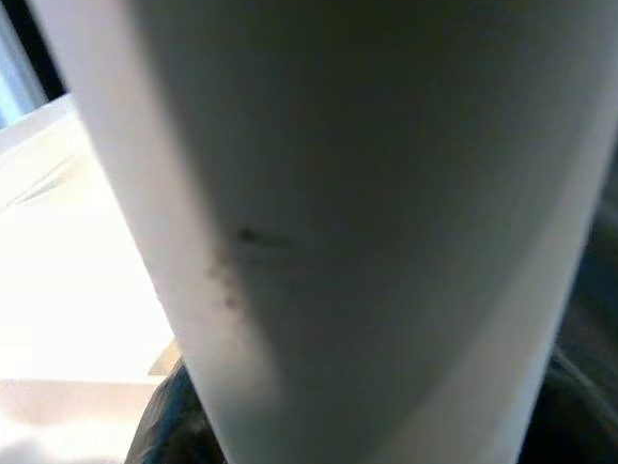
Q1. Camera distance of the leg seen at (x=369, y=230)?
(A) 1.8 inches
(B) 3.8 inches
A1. A

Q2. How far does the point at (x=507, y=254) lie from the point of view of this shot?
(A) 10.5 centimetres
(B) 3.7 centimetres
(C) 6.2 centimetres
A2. C

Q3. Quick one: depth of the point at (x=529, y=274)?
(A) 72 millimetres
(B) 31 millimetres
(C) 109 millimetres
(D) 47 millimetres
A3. A

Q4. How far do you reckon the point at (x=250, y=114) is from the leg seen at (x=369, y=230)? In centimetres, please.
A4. 1.7 centimetres.

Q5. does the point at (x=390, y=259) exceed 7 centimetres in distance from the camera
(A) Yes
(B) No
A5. B

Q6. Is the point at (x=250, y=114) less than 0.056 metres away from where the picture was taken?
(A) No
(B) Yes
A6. B

